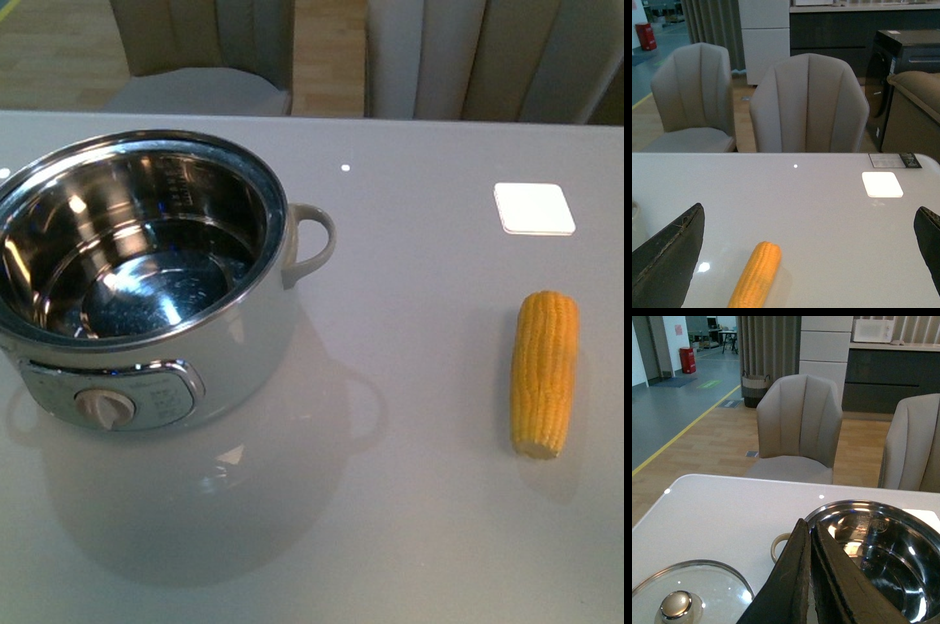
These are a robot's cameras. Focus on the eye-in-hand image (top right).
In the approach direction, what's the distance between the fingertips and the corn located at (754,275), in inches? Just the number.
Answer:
6.6
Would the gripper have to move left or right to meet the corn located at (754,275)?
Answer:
left
